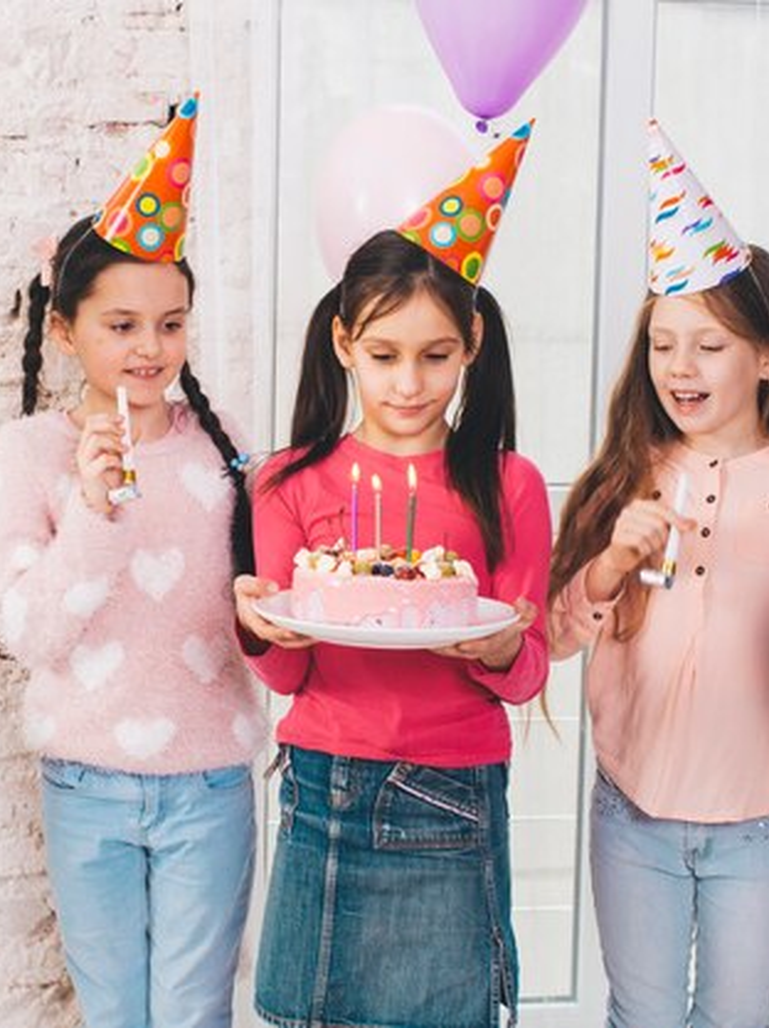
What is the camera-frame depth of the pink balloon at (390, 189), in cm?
182.6
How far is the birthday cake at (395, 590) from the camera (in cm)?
158.1
